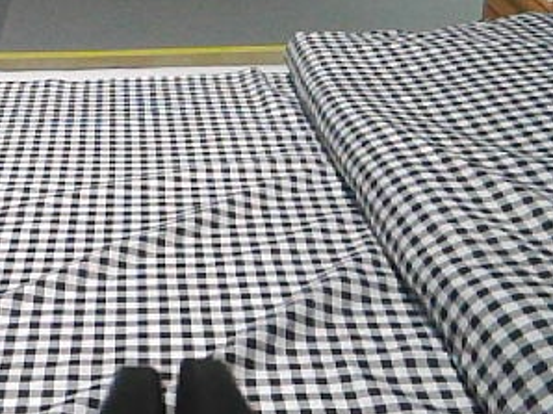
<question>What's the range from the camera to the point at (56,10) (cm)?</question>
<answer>347 cm</answer>
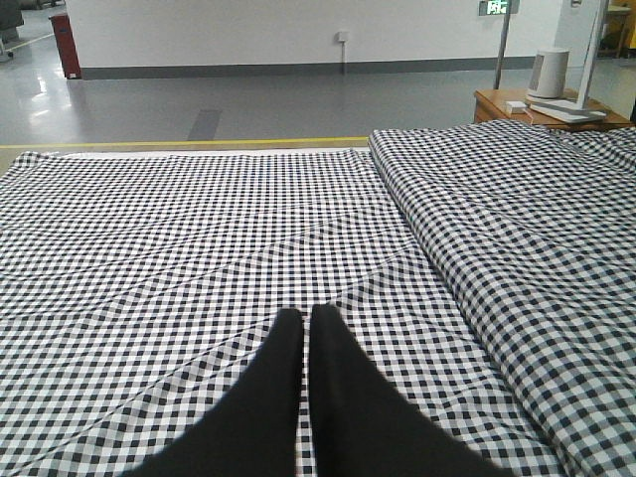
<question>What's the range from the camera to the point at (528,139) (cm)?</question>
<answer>125 cm</answer>
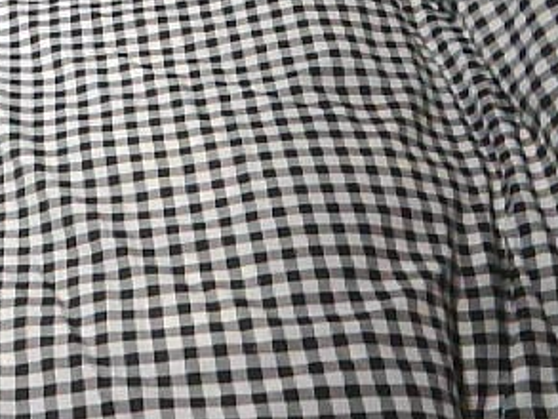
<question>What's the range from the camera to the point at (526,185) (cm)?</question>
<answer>83 cm</answer>
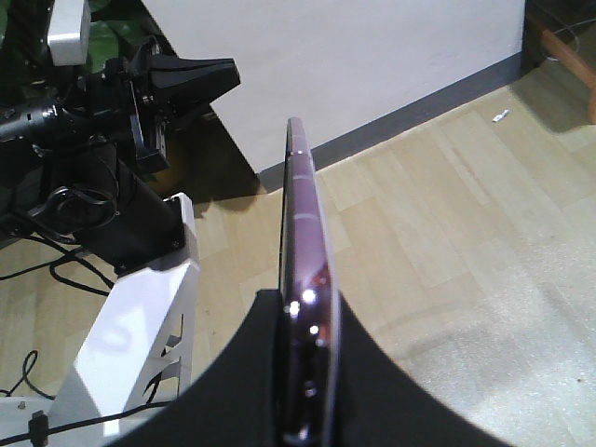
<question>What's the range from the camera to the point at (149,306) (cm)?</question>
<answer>49 cm</answer>
